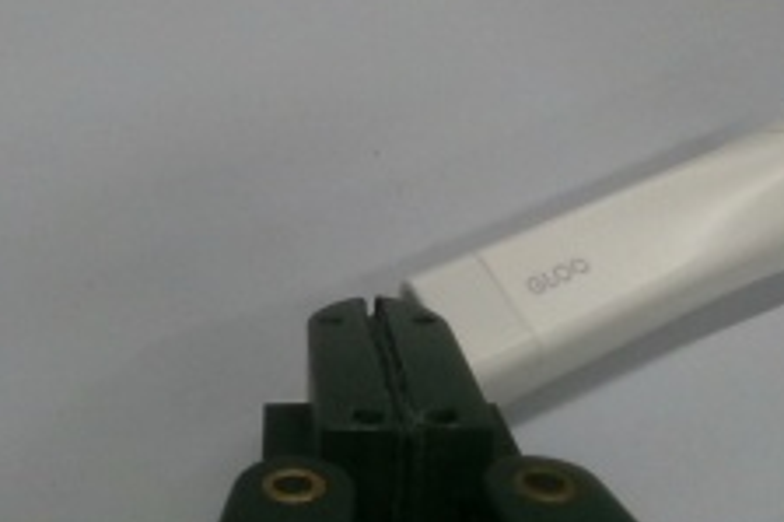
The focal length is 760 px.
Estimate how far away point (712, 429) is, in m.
0.124
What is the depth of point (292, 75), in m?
0.162
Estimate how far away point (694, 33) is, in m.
0.172
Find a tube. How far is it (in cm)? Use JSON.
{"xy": [670, 250], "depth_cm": 11.7}
